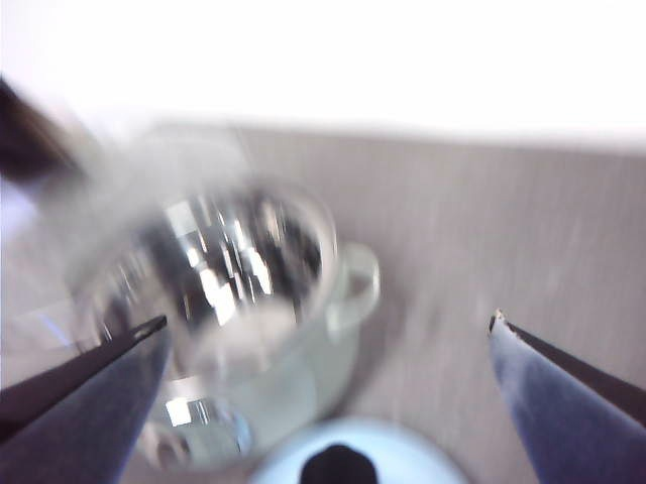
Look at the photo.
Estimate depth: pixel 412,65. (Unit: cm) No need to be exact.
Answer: 69 cm.
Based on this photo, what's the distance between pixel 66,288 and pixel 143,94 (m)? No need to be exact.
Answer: 0.51 m.
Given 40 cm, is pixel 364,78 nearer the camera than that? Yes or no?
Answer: No.
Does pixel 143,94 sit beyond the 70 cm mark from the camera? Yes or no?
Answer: Yes.
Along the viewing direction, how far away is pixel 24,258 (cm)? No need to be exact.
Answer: 69 cm.
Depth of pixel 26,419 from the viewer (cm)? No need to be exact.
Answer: 7 cm.
